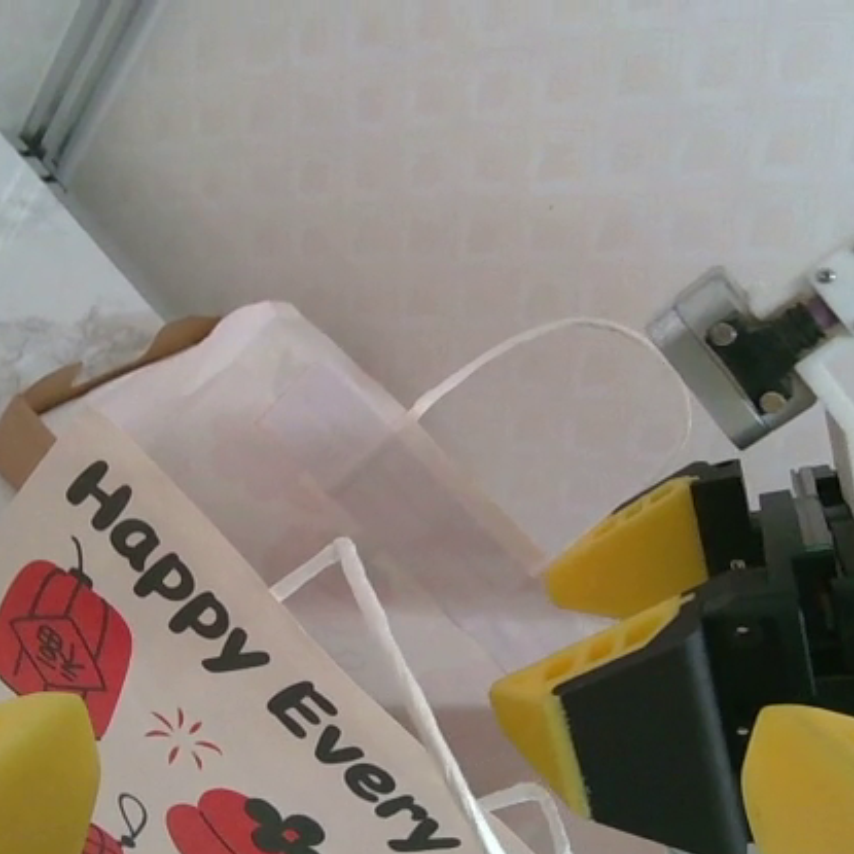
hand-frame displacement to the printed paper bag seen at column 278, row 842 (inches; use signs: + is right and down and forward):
-2, +5, +3
